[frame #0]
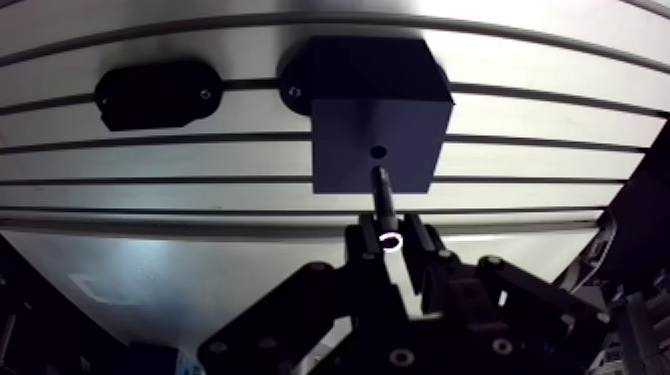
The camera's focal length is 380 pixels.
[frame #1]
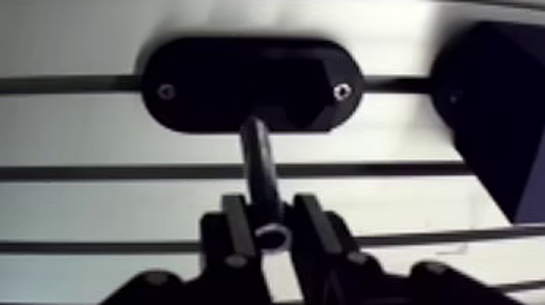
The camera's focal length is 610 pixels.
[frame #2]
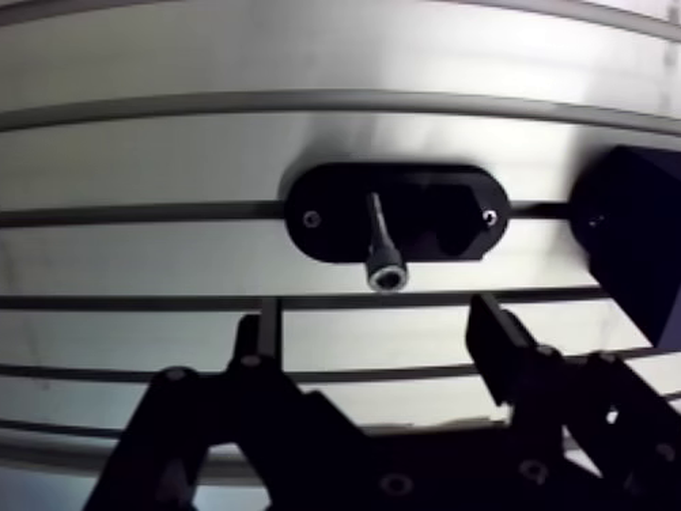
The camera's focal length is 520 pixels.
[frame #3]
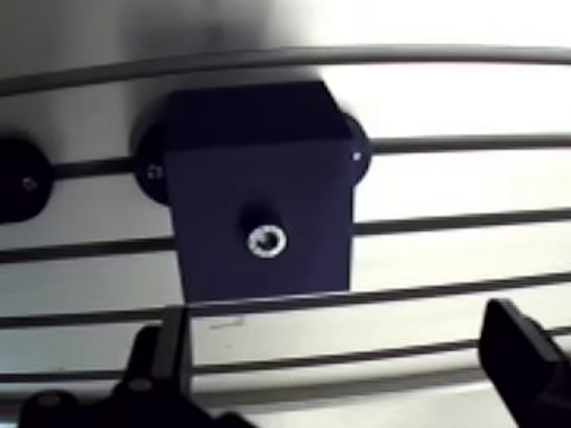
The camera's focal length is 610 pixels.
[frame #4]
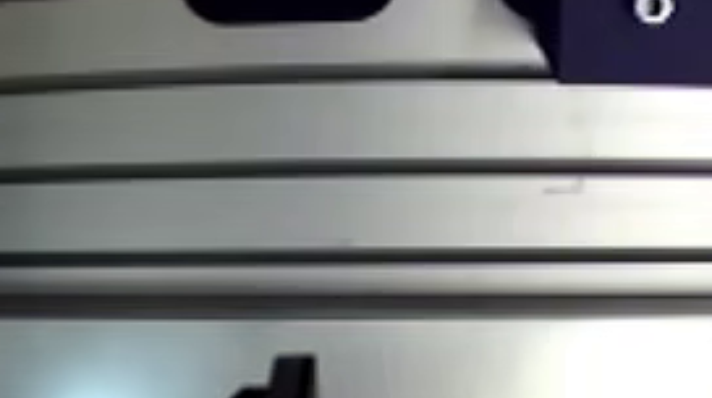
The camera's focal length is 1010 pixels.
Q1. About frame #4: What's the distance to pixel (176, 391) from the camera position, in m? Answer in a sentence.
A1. It's roughly 0.556 m from the lens.

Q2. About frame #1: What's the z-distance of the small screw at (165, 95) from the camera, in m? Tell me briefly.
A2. Around 0.270 m.

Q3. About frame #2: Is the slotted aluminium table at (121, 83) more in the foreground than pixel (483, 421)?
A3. Yes

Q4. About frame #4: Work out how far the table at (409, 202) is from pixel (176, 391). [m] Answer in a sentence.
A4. My estimate is 0.171 m.

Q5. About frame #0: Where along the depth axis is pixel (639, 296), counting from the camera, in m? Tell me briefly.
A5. Depth: 2.919 m.

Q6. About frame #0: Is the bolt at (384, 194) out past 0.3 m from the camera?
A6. No

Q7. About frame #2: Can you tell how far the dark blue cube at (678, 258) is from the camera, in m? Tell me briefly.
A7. 0.193 m.

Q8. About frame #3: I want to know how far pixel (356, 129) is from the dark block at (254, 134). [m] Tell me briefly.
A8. ~0.080 m

